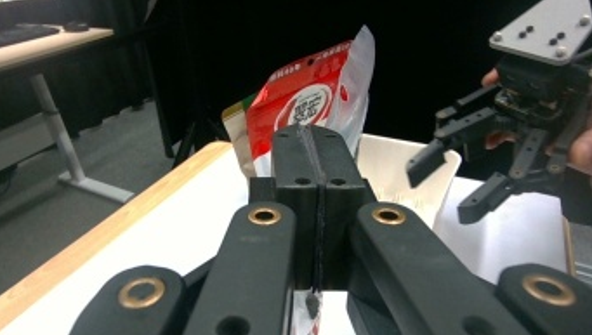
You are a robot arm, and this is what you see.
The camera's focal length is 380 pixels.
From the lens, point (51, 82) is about 2.096 m away.
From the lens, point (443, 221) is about 0.495 m away.
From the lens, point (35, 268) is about 1.366 m away.
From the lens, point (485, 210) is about 0.271 m away.
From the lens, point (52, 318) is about 0.379 m away.
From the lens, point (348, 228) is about 0.090 m away.
